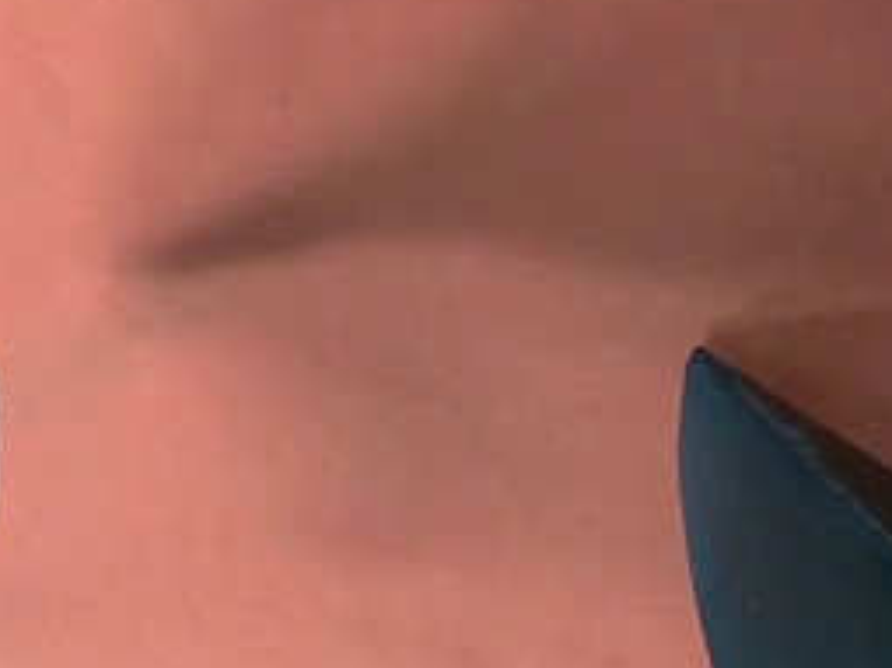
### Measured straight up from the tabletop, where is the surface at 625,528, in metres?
0.000 metres

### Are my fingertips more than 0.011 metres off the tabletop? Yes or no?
Yes

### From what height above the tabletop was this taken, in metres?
0.140 metres

